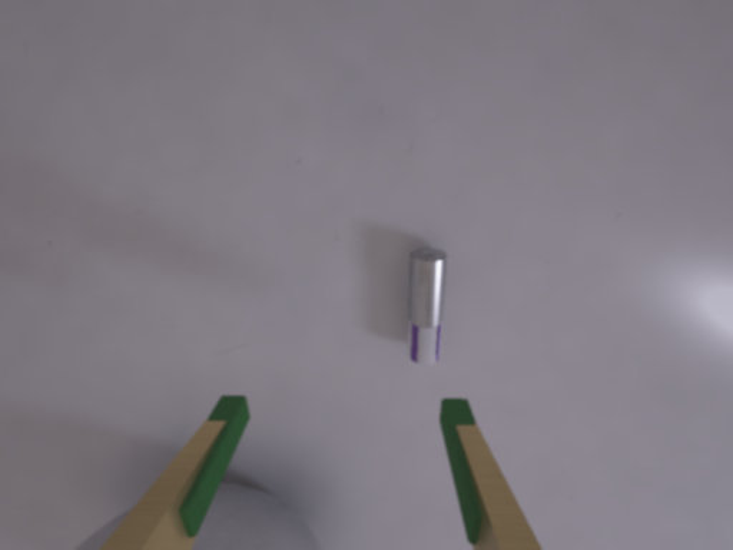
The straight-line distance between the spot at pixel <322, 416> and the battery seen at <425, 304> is 3.8 inches.
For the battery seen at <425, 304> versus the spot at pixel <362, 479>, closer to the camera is the battery seen at <425, 304>.
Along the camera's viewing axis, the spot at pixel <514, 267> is 5.2 inches out.
